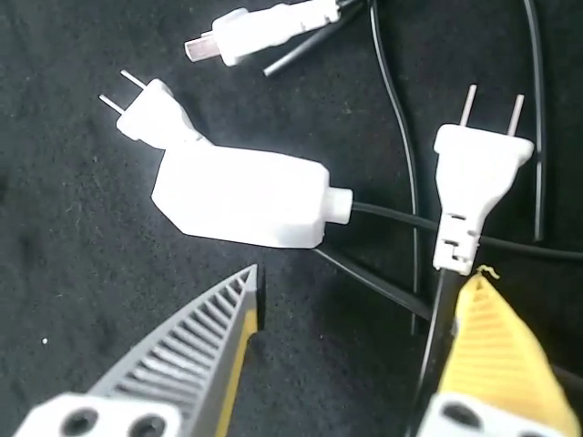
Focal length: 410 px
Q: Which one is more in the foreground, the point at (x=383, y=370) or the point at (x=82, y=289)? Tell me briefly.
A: Should be the point at (x=383, y=370).
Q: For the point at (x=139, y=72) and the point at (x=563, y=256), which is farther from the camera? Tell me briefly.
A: The point at (x=139, y=72) is farther.
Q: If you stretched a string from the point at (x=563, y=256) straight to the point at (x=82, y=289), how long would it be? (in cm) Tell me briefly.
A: Roughly 17.6 centimetres.
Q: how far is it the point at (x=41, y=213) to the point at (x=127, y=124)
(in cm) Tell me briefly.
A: About 6.6 centimetres.
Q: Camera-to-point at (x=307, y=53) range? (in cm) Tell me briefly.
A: The depth is 14.7 centimetres.
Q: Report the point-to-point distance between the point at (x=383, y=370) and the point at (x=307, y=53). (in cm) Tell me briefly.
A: About 11.0 centimetres apart.
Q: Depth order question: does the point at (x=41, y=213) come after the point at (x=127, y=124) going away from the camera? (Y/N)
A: Y
